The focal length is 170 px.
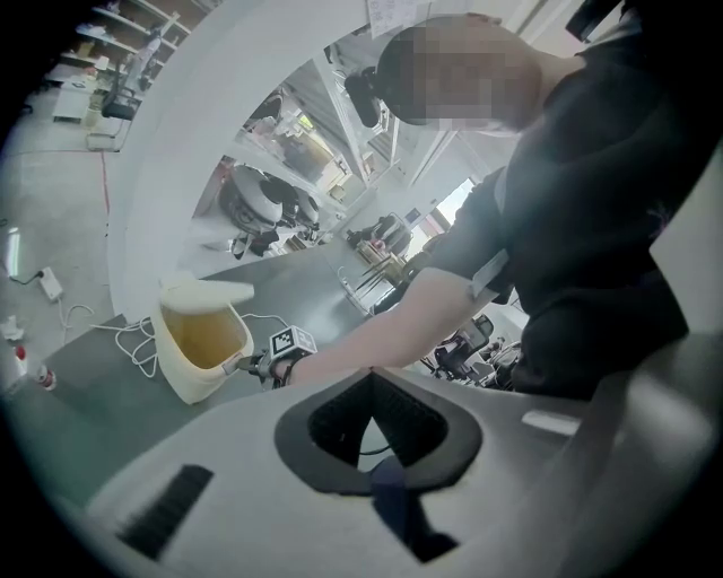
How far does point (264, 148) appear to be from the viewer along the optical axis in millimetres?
704

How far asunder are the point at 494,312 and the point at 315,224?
22.735ft

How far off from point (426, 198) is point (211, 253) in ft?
18.673

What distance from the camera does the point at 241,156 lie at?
45.0 cm

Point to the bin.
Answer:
[205, 356]

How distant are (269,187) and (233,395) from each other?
1100 millimetres

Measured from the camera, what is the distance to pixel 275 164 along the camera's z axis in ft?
2.087

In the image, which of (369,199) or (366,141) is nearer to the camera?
(366,141)

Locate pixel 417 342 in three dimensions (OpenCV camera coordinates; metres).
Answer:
(0.080, 0.087, 0.248)

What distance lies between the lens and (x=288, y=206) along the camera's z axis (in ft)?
3.899

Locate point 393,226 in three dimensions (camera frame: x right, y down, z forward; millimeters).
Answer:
(846, -1754, 4828)

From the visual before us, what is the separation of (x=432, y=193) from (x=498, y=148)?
244.1 cm

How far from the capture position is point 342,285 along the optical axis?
228.2 cm

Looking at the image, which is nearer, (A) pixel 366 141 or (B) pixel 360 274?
(A) pixel 366 141

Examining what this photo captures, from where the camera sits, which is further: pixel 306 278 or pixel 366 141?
pixel 306 278

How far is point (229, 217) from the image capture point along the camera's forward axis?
0.781m

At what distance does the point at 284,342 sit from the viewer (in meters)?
0.342

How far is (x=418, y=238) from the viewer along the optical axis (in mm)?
5433
